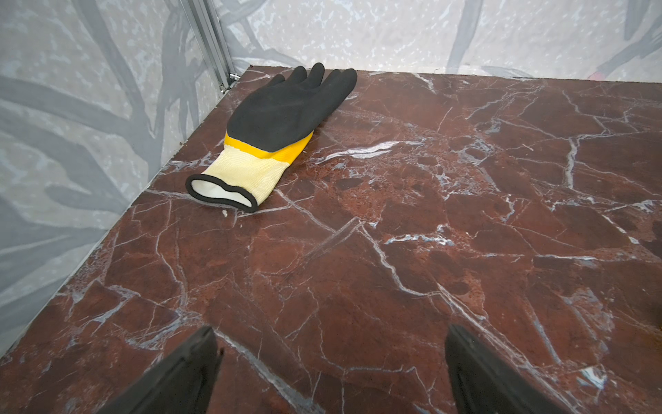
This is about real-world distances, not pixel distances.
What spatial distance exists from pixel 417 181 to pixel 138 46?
361 mm

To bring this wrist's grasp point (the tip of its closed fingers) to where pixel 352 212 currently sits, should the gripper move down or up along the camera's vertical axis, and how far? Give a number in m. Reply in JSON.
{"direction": "up", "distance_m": 0.045}

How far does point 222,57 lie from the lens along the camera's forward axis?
39.5 centimetres

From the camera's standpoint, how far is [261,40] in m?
0.391

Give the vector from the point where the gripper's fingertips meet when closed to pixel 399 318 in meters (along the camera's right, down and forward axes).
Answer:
(0.049, 0.022, 0.064)

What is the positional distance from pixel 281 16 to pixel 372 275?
392 mm

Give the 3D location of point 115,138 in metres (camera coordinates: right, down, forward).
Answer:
(-0.231, -0.069, 0.250)

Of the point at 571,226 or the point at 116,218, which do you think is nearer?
the point at 571,226

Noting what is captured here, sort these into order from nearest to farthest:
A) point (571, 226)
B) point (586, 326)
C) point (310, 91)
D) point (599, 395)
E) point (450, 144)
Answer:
point (599, 395)
point (586, 326)
point (571, 226)
point (450, 144)
point (310, 91)

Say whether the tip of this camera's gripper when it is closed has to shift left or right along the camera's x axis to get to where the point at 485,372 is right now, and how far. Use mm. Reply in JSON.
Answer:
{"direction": "right", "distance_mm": 46}

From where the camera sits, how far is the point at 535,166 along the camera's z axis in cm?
23.7

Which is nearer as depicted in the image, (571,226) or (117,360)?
(117,360)

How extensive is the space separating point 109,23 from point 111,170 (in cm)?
15.0

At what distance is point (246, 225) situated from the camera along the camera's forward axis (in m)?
0.211

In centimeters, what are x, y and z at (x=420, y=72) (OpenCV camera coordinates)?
(14.4, -19.7, 36.6)

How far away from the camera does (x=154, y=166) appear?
11.23 inches

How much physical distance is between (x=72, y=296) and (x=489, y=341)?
0.305 metres

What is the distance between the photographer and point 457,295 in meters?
0.167

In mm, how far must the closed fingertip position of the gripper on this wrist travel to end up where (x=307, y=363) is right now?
68

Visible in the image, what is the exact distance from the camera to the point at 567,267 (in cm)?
17.5

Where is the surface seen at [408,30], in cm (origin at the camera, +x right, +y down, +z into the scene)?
(11.8, -24.6, 34.5)

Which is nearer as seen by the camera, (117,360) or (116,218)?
(117,360)

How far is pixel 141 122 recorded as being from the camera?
277 millimetres

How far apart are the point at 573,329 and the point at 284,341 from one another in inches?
7.45

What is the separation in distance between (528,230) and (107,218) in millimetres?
391

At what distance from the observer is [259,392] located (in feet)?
0.456

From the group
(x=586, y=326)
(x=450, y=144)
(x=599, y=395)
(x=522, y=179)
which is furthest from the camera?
(x=450, y=144)
